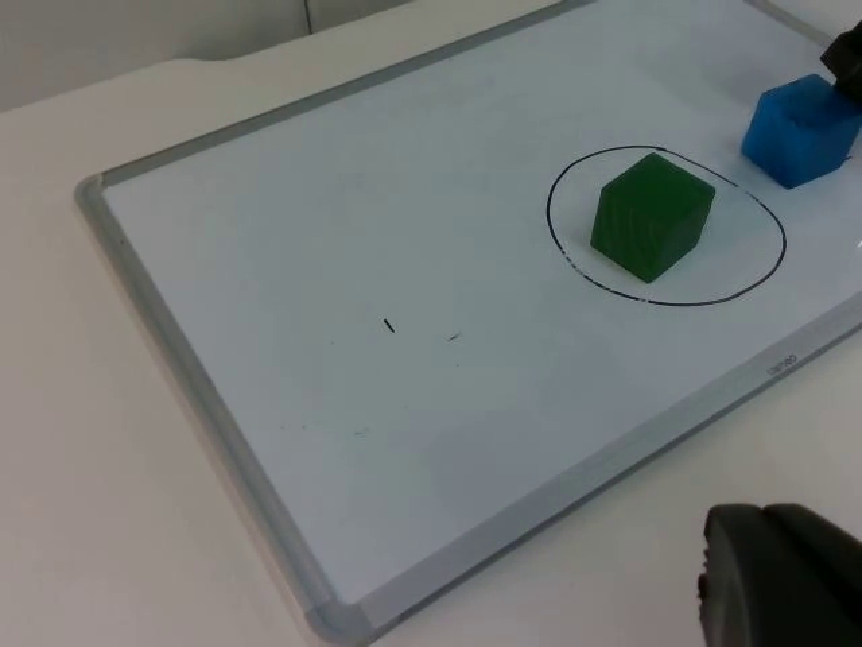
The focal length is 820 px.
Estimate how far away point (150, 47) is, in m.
0.685
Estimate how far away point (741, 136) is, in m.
0.608
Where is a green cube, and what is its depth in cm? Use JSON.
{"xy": [651, 216], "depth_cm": 48.2}
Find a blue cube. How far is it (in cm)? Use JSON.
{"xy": [800, 131], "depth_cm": 54.5}
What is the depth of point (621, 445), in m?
0.441
